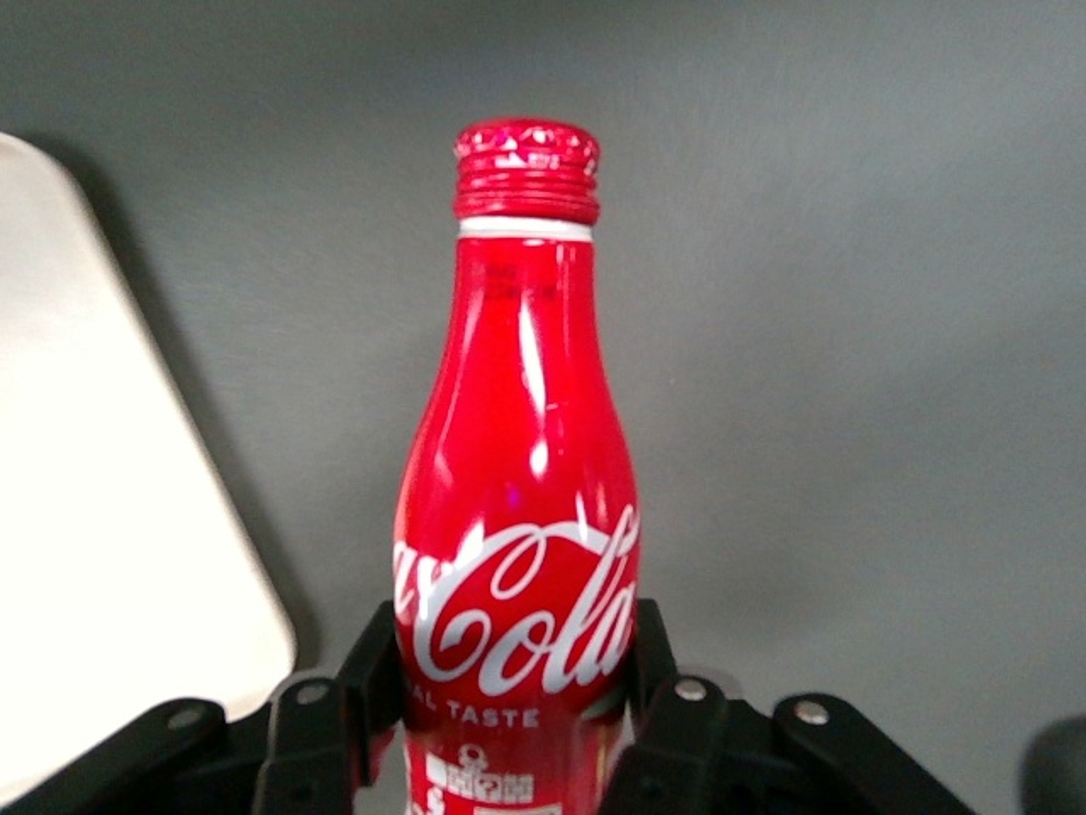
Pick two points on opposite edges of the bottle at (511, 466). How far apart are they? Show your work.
Real size ≈ 4.0 cm
Endpoints: (408, 466), (630, 466)
Apparent size = 630 − 408 = 222 px
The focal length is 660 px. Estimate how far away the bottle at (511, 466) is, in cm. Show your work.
Depth = focal length × real size / apparent size = 660 × 4.0 / 222 = 11.9 cm
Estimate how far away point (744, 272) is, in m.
0.270
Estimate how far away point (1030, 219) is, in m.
0.265
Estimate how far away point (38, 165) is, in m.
0.261
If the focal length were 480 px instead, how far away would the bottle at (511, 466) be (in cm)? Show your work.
Depth = focal length × real size / apparent size = 480 × 4.0 / 222 = 8.6 cm
